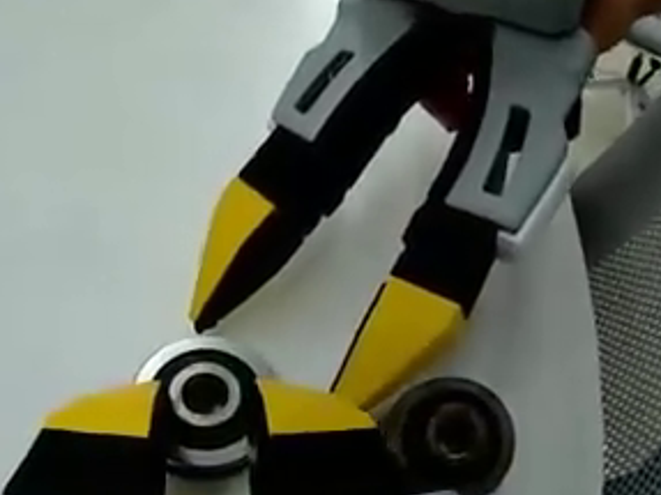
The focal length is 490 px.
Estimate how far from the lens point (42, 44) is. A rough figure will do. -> 27 cm.
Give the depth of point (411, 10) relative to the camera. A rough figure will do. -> 15 cm.
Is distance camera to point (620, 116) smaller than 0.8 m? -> No.
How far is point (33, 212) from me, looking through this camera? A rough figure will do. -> 18 cm.
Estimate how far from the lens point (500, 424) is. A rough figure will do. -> 13 cm.
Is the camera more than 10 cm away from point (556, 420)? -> Yes.
